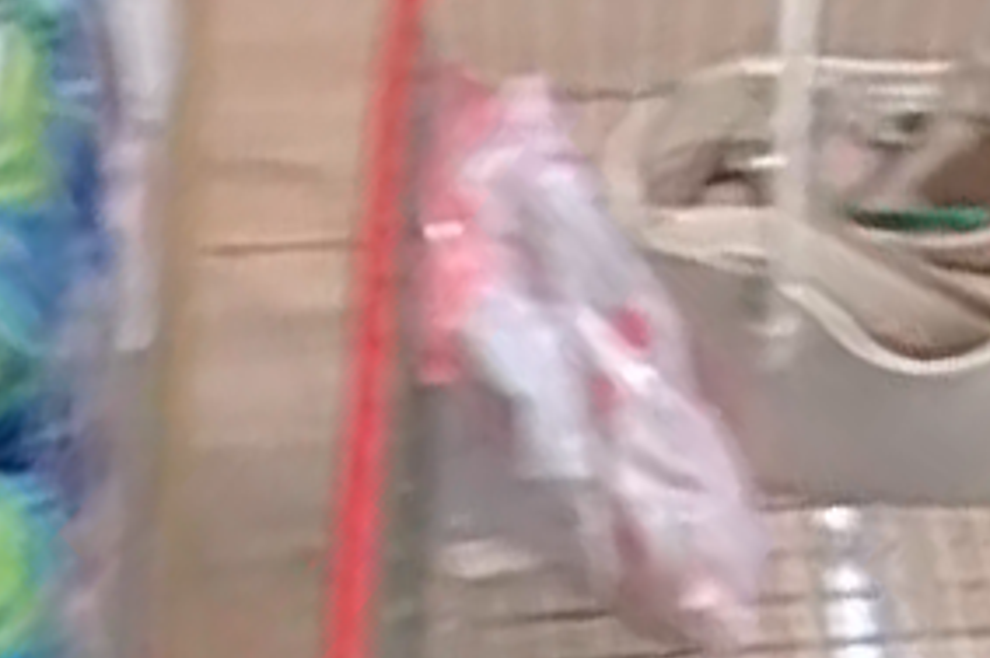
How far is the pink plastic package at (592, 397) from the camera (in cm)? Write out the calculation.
Edge pixels: (449, 79), (696, 649)
Physical size ≈ 27.8 cm
Size in pixels = sqrt((696 - 449)^2 + (649 - 79)^2) = 621 px
Focal length ≈ 2380 px
Depth = focal length * physical size / size in pixels = 2380 * 27.8 / 621 = 106.5 cm
